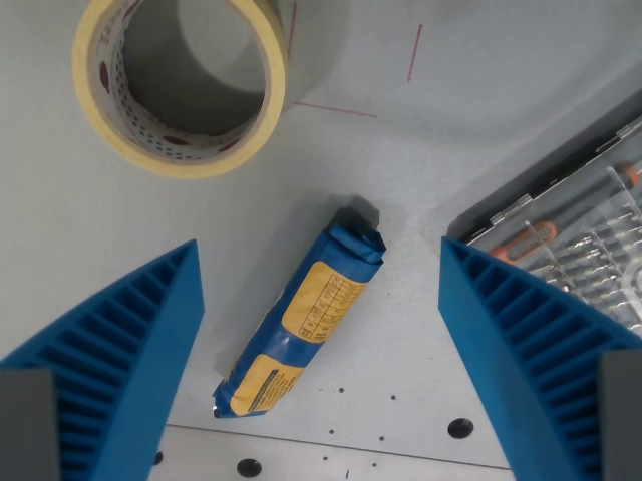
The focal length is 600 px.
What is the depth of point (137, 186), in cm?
34.4
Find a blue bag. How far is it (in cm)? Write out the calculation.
Pixel: (303, 317)
Edges: (229, 417), (370, 222)
Size in pixels = sqrt((370 - 229)^2 + (417 - 222)^2) = 241 px
Real size: about 15.0 cm
Distance = focal length * real size / size in pixels = 600 * 15.0 / 241 = 37.3 cm
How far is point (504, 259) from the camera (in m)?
0.35
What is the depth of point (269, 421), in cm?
42.0
